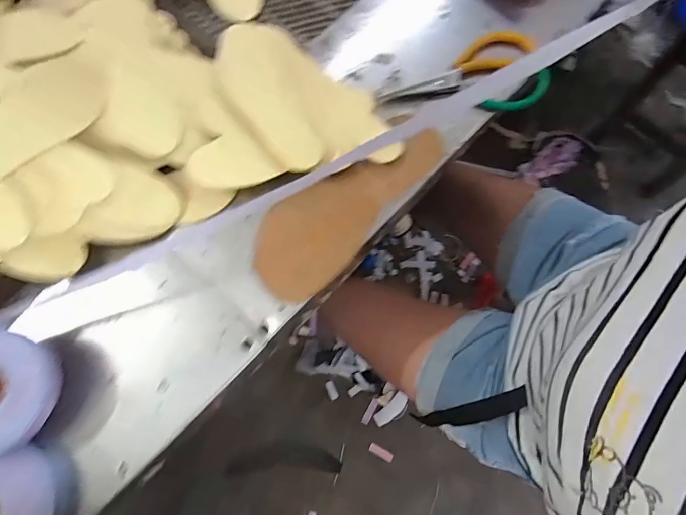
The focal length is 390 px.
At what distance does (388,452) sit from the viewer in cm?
100.5

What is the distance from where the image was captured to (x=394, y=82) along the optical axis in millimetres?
474

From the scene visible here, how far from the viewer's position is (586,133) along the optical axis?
115.7 cm

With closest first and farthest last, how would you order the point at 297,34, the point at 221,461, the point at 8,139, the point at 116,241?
the point at 8,139
the point at 116,241
the point at 297,34
the point at 221,461

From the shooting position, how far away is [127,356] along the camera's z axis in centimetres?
43.2

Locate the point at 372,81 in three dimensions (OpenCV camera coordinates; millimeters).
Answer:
(38, -215, 474)

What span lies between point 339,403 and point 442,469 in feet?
1.030

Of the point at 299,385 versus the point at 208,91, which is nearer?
the point at 208,91

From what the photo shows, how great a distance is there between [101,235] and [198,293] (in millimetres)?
115

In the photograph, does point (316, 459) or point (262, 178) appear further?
point (316, 459)

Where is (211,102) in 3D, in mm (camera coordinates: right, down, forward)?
(-145, -174, 458)

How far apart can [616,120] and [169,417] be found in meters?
1.350

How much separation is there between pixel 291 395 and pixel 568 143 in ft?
3.616

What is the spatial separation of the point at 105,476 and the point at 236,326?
176 mm

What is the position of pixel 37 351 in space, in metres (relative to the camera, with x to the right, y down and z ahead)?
(-0.295, 0.092, 0.417)

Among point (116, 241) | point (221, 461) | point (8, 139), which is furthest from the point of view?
point (221, 461)

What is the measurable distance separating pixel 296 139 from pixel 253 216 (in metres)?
0.096

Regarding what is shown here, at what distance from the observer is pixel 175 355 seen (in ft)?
1.395

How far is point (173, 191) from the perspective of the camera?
45.3 centimetres

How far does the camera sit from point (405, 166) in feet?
1.372

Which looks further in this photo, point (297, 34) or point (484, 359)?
point (297, 34)

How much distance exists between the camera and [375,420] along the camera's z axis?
1.033 m

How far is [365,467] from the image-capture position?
39.64 inches
